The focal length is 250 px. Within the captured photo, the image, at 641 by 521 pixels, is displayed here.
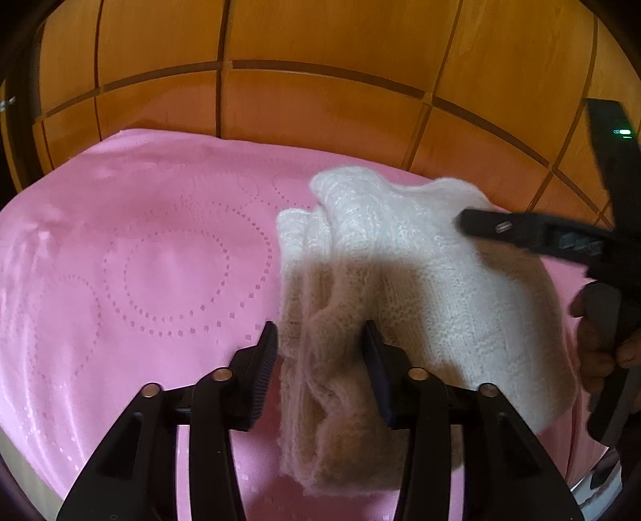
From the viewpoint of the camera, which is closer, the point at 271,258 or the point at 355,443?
the point at 355,443

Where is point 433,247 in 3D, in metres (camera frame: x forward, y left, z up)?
(0.141, -0.072, 0.011)

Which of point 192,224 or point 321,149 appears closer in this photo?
point 192,224

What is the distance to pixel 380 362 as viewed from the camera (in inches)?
3.32

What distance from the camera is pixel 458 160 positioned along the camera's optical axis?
1.365 feet

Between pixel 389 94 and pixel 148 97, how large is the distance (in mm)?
488

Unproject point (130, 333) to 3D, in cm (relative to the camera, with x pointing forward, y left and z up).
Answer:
(13.8, 13.9, -5.1)

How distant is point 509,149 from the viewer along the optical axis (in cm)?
36.6

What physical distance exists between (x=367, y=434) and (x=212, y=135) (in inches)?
20.79

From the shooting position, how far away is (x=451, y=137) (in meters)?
0.39

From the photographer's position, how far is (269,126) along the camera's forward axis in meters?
0.41

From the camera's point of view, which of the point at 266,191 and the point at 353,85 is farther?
the point at 353,85

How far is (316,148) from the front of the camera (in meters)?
0.44

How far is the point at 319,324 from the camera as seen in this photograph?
109 mm

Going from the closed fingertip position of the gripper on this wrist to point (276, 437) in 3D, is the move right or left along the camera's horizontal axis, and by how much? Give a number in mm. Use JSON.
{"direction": "left", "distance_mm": 24}

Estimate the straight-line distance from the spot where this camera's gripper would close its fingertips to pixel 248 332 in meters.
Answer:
0.06

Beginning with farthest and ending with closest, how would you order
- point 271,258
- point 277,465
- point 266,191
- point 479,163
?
1. point 479,163
2. point 266,191
3. point 271,258
4. point 277,465

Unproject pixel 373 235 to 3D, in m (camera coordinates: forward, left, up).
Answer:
(0.136, -0.032, 0.017)

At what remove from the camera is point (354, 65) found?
1.034 ft

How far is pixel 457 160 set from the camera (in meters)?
0.42

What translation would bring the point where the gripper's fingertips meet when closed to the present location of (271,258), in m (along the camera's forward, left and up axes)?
(0.079, 0.040, 0.040)

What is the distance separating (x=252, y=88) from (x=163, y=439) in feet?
1.60

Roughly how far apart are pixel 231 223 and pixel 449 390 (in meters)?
0.23

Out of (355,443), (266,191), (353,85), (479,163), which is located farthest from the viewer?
(479,163)

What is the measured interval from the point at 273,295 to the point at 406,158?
0.40 meters

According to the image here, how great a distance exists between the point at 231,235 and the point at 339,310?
14.9cm

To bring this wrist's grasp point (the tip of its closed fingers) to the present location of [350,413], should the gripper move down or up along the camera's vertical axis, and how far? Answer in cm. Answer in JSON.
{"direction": "down", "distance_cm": 2.7}
